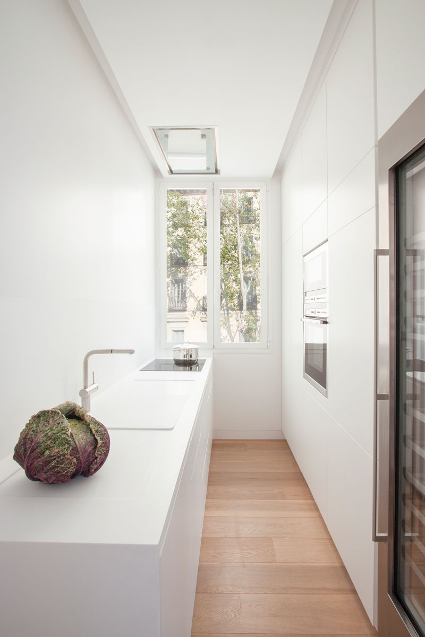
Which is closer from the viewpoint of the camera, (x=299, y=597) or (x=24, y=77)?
(x=24, y=77)

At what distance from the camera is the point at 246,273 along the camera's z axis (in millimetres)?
3490

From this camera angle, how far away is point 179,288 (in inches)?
137

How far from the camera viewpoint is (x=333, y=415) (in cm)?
176

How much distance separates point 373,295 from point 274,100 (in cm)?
148

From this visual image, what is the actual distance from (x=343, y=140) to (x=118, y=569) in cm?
174

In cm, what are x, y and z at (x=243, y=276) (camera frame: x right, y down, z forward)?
(30, -42, 349)

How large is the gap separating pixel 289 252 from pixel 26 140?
86.6 inches

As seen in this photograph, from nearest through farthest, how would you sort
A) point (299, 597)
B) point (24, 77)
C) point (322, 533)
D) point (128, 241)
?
point (24, 77) < point (299, 597) < point (322, 533) < point (128, 241)

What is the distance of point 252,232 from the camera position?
3490 millimetres

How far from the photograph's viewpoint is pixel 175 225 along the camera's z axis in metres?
3.47

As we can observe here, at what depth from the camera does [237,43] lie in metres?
1.62

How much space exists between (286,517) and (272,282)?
6.69 feet

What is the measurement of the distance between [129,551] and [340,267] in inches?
55.4

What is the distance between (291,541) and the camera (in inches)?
75.1

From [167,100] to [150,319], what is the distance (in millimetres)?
1756

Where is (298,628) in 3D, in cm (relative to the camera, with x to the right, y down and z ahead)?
(34, 123, 139)

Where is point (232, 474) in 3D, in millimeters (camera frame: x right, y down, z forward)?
(153, 1202, 2691)

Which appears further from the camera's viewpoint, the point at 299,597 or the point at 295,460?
the point at 295,460

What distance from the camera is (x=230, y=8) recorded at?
1.43m

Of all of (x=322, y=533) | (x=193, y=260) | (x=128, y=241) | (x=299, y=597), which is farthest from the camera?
(x=193, y=260)

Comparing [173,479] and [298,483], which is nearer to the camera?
[173,479]

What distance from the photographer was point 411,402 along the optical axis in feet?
3.51
